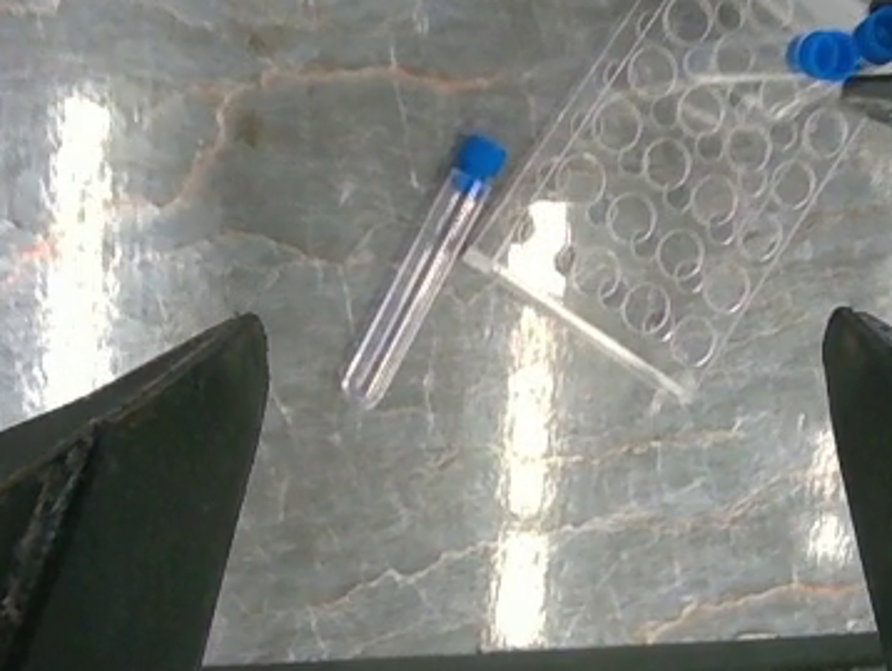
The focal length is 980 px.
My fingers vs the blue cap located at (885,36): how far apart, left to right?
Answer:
right 8.4 centimeters
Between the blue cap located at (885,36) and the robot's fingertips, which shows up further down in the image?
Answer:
the robot's fingertips
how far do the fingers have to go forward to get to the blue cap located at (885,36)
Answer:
10.7 centimeters
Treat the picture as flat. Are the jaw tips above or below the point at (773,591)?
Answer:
above
